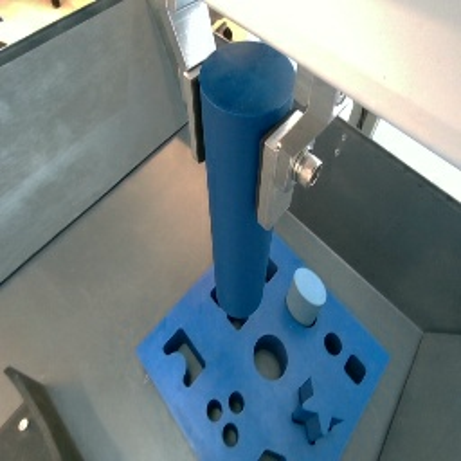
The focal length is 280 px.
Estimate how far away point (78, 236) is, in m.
0.48
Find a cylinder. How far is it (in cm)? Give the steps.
Position in the image: (307, 296)
Opposite edges: (289, 291), (323, 303)
Size in the image = √((323 - 289)² + (303 - 291)²) = 36 px
Real size ≈ 4.3 cm
Depth = focal length · real size / size in the image = 280 · 4.3 / 36 = 33.4 cm
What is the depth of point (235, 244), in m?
0.16
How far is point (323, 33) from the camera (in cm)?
7.3
